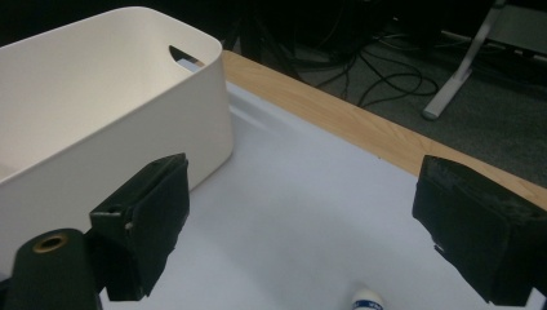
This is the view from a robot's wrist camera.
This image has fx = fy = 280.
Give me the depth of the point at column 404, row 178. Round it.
approx. 34cm
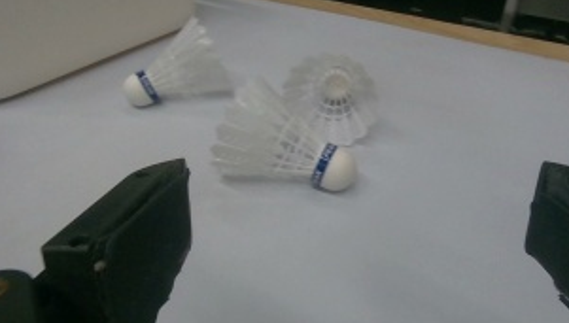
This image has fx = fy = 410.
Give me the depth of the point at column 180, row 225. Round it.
approx. 9cm
